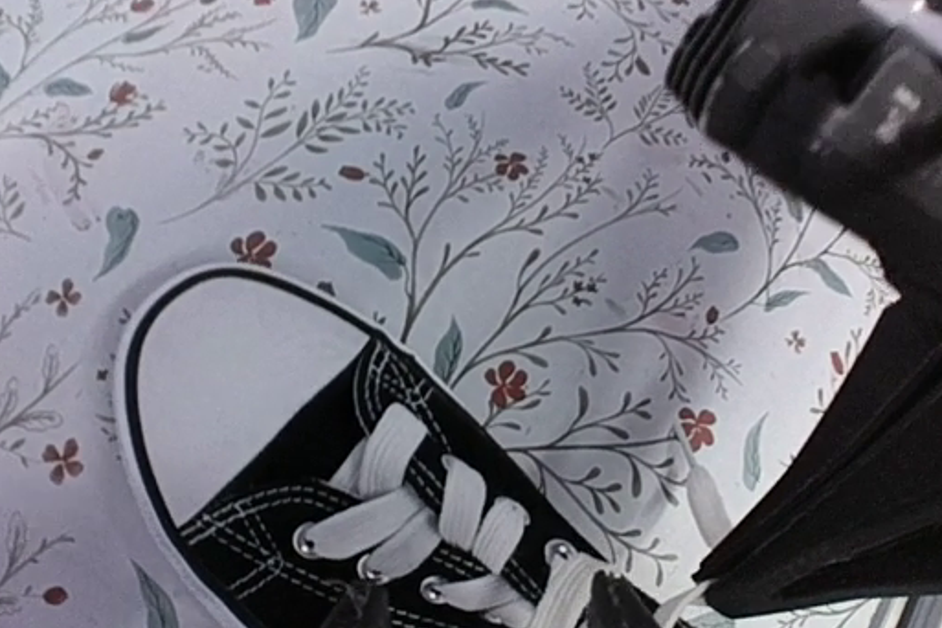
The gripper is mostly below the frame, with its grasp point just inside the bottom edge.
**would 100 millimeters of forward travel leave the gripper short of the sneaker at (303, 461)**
no

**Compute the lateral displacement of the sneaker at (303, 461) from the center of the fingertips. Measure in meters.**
left by 0.044

